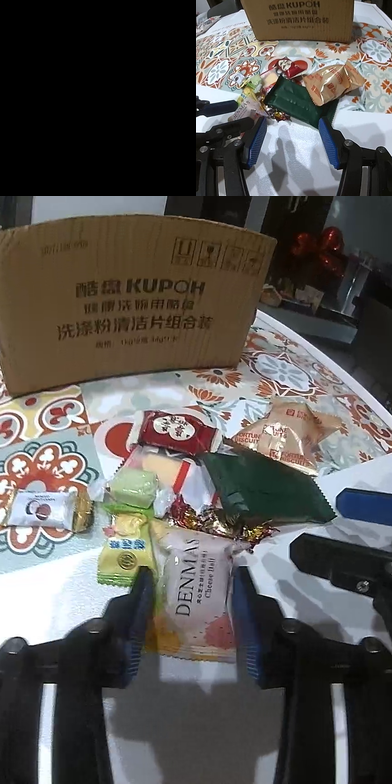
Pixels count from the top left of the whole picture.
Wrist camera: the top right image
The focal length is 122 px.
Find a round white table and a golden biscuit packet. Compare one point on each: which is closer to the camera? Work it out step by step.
Round white table: at (379, 143), depth ~ 11.6 cm
Golden biscuit packet: at (332, 86), depth ~ 14.4 cm
Compare the depths: 11.6 < 14.4
Closer to the camera: round white table
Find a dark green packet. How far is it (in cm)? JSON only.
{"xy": [292, 100], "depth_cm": 15.4}
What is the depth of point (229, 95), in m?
0.21
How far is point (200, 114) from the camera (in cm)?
12.5
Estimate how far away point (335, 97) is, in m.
0.15
